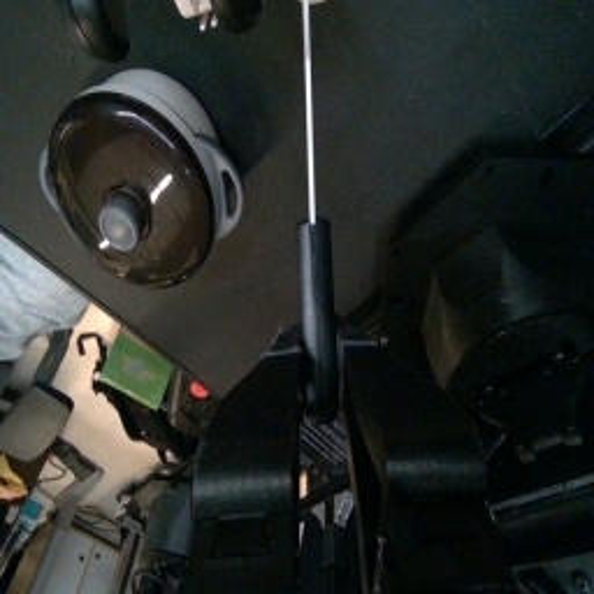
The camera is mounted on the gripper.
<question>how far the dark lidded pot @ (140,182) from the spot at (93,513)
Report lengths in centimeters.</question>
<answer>About 254.2 cm.</answer>
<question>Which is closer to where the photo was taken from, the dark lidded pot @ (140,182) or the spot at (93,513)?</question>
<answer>The dark lidded pot @ (140,182).</answer>
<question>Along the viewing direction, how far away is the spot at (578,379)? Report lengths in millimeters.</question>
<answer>About 230 mm.</answer>
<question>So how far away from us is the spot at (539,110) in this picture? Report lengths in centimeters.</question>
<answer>About 25.3 cm.</answer>
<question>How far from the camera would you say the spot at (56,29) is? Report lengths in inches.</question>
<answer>About 10.1 in.</answer>
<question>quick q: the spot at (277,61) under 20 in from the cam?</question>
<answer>Yes.</answer>
